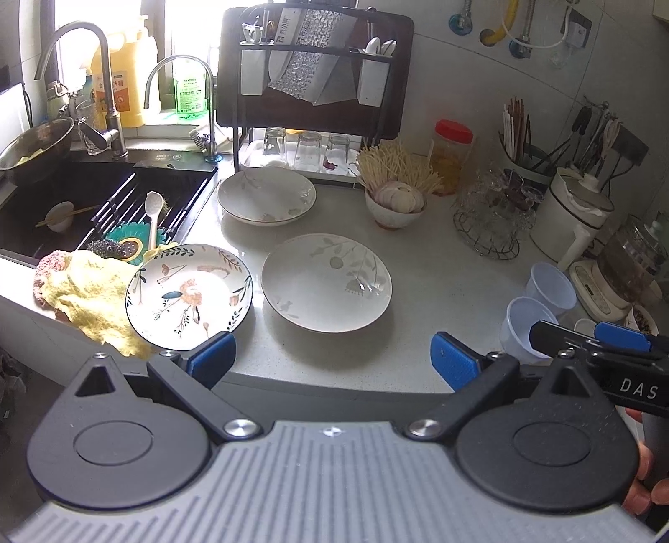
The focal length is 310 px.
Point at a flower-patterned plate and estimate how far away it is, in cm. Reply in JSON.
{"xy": [189, 295], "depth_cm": 42.0}
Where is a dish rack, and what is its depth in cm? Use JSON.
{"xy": [311, 49], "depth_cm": 46.3}
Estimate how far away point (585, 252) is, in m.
0.658
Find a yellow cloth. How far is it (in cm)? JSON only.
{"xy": [90, 293], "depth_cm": 37.0}
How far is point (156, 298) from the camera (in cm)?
40.3
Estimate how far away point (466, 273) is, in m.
0.547
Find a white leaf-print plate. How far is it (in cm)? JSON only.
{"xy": [326, 282], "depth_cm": 47.4}
